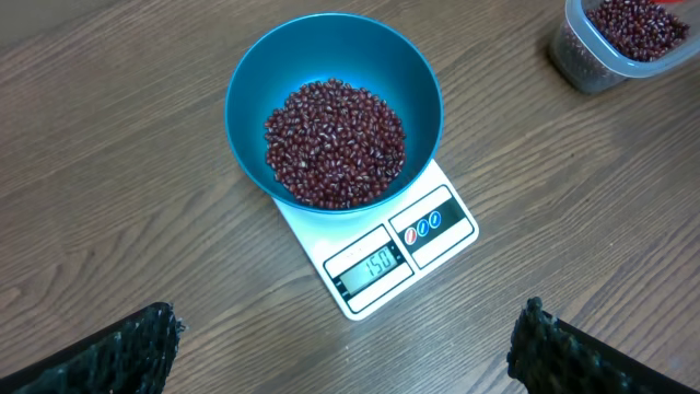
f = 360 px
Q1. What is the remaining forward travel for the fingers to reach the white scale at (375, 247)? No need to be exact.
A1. about 20 cm

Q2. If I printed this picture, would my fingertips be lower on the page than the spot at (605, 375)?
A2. no

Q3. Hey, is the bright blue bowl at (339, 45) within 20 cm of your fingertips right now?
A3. no

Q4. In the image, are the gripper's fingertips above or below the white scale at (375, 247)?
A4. below

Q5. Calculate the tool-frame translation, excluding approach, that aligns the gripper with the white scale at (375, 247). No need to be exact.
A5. 2 cm right and 11 cm down

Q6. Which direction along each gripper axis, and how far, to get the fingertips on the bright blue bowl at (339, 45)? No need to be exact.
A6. 1 cm left, 5 cm up and 27 cm forward

